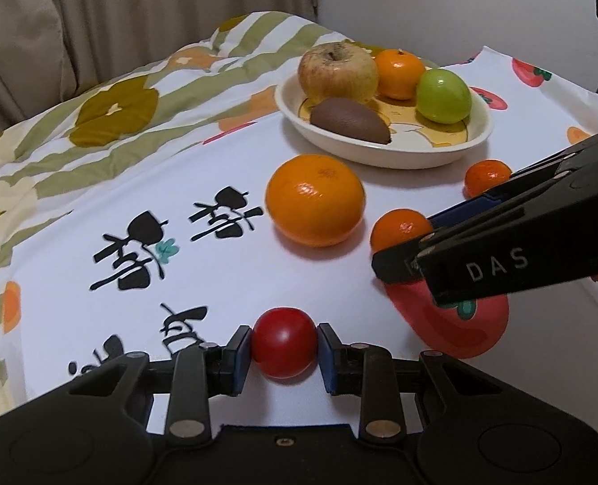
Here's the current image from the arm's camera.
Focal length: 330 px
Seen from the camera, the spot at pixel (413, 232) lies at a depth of 16.7 centimetres.
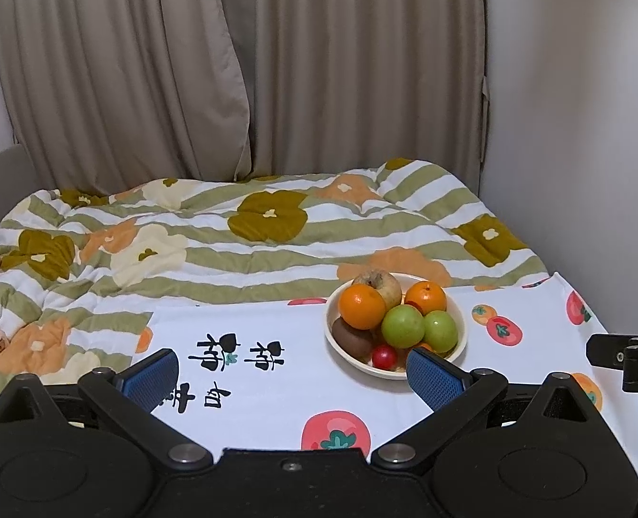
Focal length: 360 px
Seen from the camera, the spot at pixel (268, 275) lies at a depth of 91.6 centimetres.
